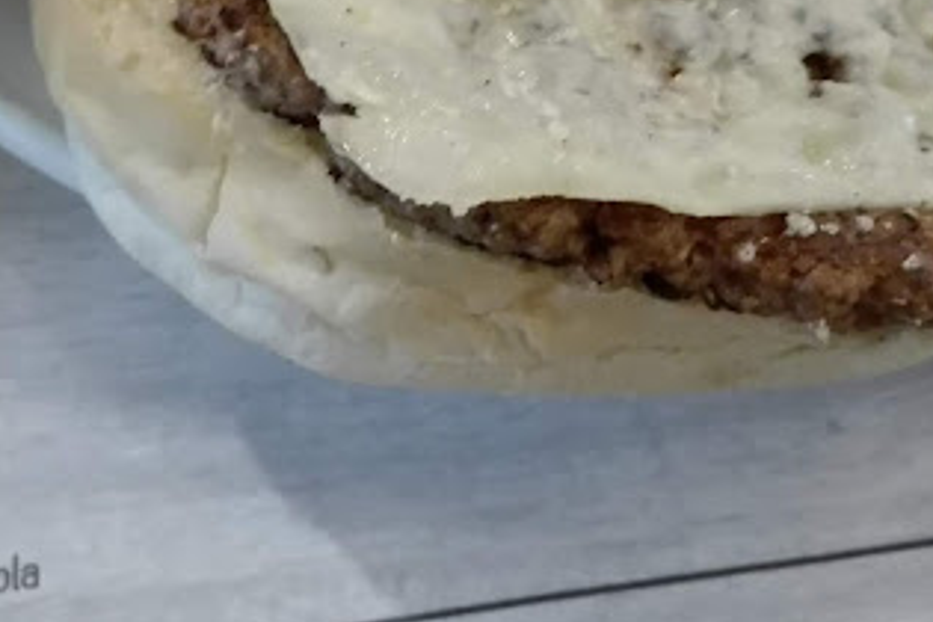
Can you tell how far the bun bottom at (336, 244) is from the camera?
[A] 65 mm [B] 529 mm [C] 131 mm [D] 263 mm
-> [D] 263 mm
At what distance from the camera does the beef patty at (753, 250) appear?
[A] 251 mm [B] 506 mm
-> [A] 251 mm
What's the spatial distance between the beef patty at (753, 250) and the bun bottom at (336, 244)?
[A] 17 mm [B] 43 mm [C] 68 mm [D] 27 mm
-> [B] 43 mm
how about the point at (383, 540), is it farther than 670 mm from the camera
[A] Yes [B] No
-> [B] No
please estimate depth for the point at (330, 205)
[A] 548 mm [B] 263 mm [C] 1144 mm [D] 126 mm
-> [B] 263 mm
how far away is the point at (484, 457) from the camera in this shot
[A] 1383 mm [B] 294 mm [C] 638 mm
-> [B] 294 mm
From where this photo was taken, how far away is the point at (448, 353)?
[A] 123 mm [B] 267 mm
-> [B] 267 mm
